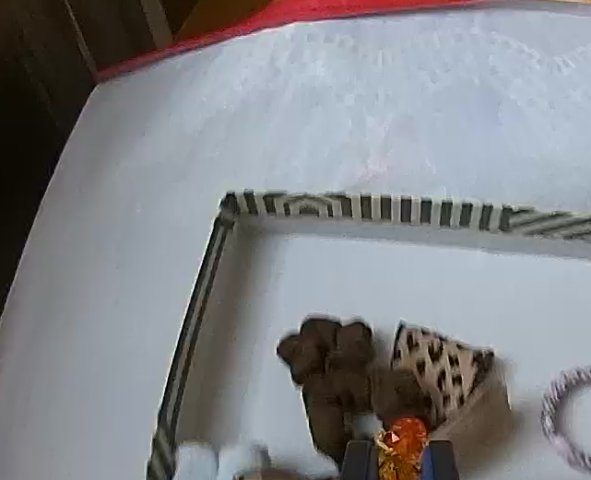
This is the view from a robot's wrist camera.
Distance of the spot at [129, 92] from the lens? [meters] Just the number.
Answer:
0.389
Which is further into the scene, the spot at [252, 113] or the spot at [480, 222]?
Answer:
spot at [252, 113]
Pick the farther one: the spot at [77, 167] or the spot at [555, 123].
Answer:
spot at [77, 167]
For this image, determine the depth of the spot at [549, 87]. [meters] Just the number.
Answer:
0.312
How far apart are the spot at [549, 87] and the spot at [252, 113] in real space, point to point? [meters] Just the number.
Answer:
0.182
